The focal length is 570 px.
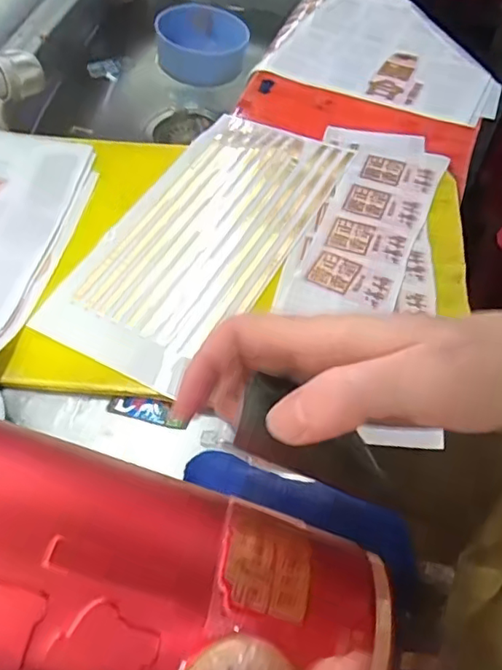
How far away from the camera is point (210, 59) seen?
656 mm

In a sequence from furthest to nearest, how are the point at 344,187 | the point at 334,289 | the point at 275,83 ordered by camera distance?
the point at 275,83, the point at 344,187, the point at 334,289

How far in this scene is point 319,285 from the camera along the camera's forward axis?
0.394 m

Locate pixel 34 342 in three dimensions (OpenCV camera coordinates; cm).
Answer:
(-14.3, 0.5, 37.5)

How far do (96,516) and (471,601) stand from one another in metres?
0.245

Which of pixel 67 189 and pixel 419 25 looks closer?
pixel 67 189

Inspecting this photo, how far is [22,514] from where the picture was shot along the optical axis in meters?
0.194

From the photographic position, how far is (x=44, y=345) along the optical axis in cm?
37.4

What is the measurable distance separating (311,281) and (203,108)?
1.279 feet

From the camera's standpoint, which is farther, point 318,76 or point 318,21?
point 318,21

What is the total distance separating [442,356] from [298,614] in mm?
94

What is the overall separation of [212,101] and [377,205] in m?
0.339

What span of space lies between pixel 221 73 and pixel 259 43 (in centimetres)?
15.9

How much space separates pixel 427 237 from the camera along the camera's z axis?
1.374ft

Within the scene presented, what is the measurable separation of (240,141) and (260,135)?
0.018 metres

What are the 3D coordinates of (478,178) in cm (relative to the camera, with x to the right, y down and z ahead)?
(39.3, -27.1, 97.7)

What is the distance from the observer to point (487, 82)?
54.1 centimetres

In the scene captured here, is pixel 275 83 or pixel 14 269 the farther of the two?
pixel 275 83

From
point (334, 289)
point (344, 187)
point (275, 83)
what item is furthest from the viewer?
point (275, 83)

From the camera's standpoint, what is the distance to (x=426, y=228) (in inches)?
16.71

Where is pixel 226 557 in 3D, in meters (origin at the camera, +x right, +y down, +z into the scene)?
(-0.008, 0.072, 0.185)

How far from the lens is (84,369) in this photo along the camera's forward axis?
0.363m

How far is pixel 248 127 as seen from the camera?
49.8 centimetres
